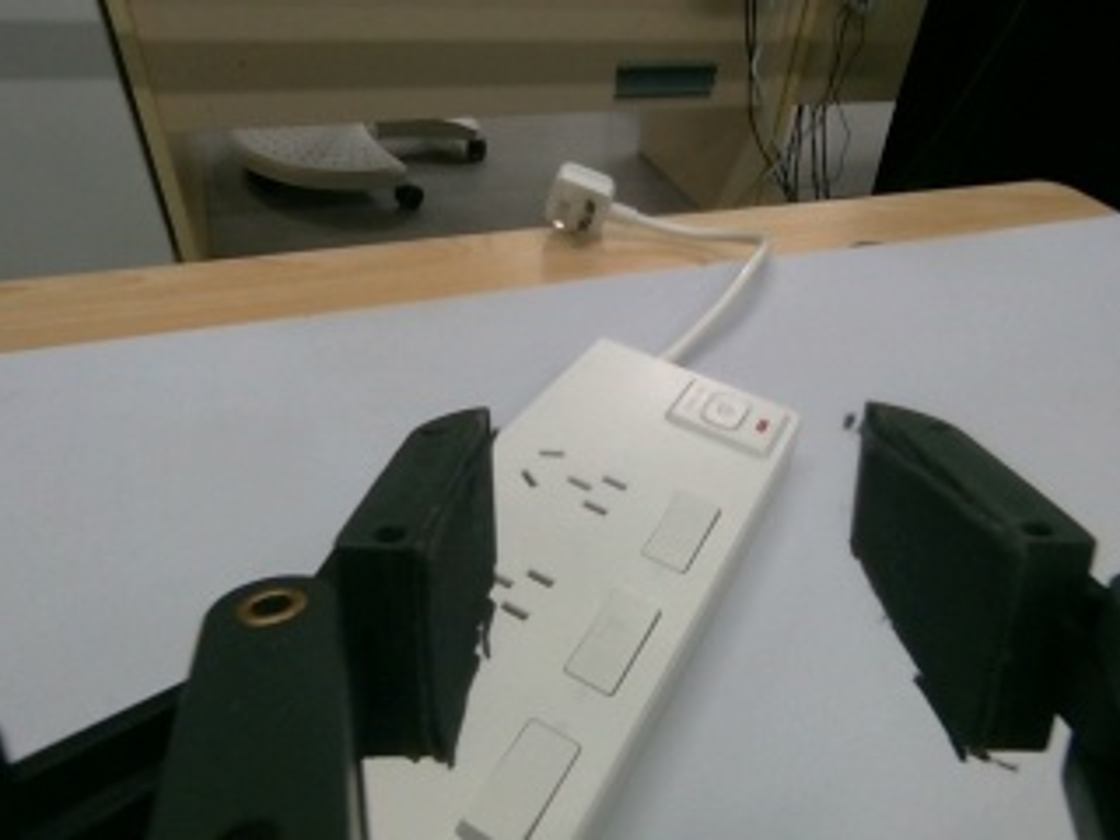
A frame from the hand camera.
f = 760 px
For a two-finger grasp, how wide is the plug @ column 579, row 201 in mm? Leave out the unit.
34
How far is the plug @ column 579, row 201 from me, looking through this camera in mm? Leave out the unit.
439
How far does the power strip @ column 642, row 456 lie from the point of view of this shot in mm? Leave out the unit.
250
